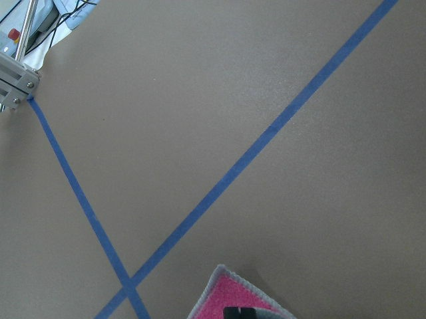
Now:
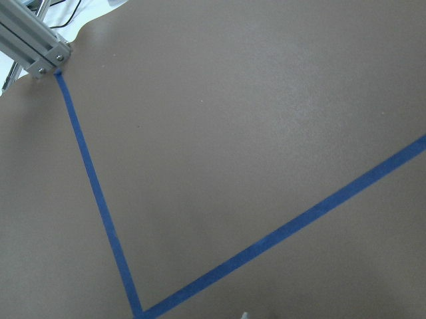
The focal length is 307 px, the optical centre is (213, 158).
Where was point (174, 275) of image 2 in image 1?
[152, 236]
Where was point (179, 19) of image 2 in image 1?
[126, 21]
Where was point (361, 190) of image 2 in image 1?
[304, 105]
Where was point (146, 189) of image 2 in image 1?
[118, 169]
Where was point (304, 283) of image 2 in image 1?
[268, 203]
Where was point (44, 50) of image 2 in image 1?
[14, 80]
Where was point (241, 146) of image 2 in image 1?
[194, 105]
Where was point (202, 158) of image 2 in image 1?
[161, 127]
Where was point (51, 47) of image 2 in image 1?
[20, 76]
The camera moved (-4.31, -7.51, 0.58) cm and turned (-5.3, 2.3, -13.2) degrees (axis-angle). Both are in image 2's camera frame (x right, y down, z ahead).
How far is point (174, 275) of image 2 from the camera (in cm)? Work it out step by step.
In image 1: (152, 236)
Lens distortion: small
Corrected for the turn = (152, 236) rotated by (5.3, -2.3, 13.2) degrees = (127, 190)
Disparity in y = 190 − 275 = -85 px
Pixels from centre = 190 − 158 = 32 px
Depth = (focal length × move down − pixels from centre × move ahead) / disparity = (307 × (-7.51) − 32 × 0.58) / (-85) = (-2305.57 − 18.56) / (-85) = -2324.13 / (-85) = 27.3 cm
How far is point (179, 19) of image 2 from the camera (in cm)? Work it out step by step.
In image 1: (126, 21)
Lens distortion: small
Corrected for the turn = (126, 21) rotated by (5.3, -2.3, 13.2) degrees = (147, -35)
Disparity in y = -35 − 19 = -54 px
Pixels from centre = -35 − 158 = -193 px
Depth = (focal length × move down − pixels from centre × move ahead) / disparity = (307 × (-7.51) − (-193) × 0.58) / (-54) = (-2305.57 − (-111.94)) / (-54) = -2193.63 / (-54) = 40.6 cm
